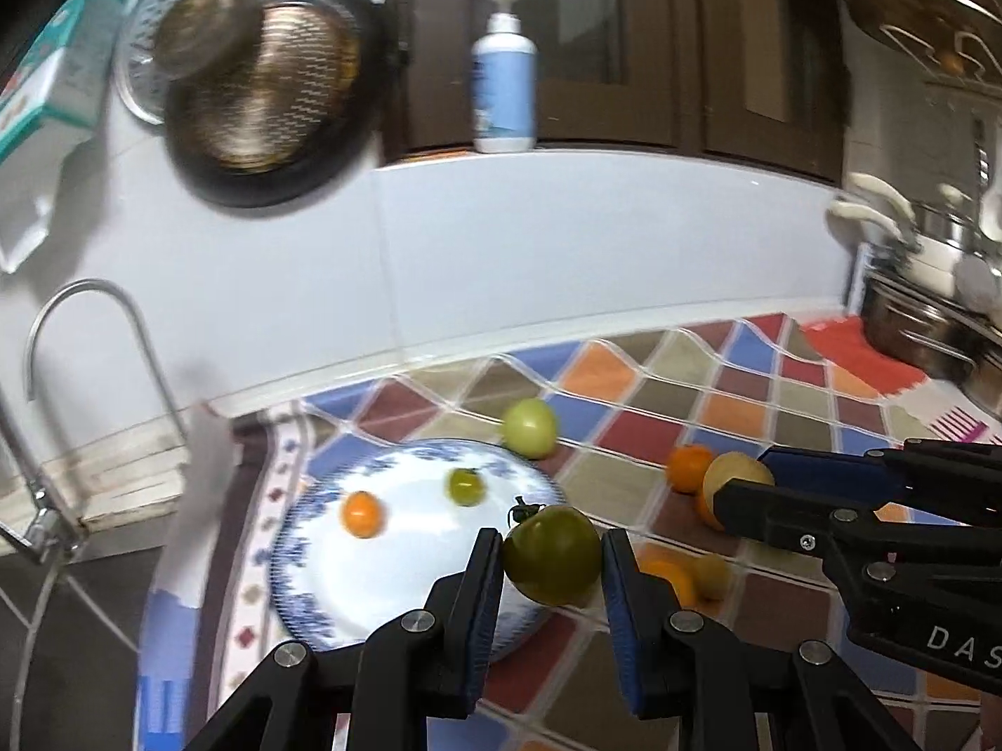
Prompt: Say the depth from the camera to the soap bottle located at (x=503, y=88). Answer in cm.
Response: approx. 31.3 cm

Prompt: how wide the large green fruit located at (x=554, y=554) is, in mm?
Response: approx. 28 mm

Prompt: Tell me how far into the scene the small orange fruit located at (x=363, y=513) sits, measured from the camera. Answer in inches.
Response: approx. 10.9 in

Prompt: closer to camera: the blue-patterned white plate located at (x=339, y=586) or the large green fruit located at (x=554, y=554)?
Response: the large green fruit

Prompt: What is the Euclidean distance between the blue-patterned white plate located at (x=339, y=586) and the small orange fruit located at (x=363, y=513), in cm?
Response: approx. 5.5 cm

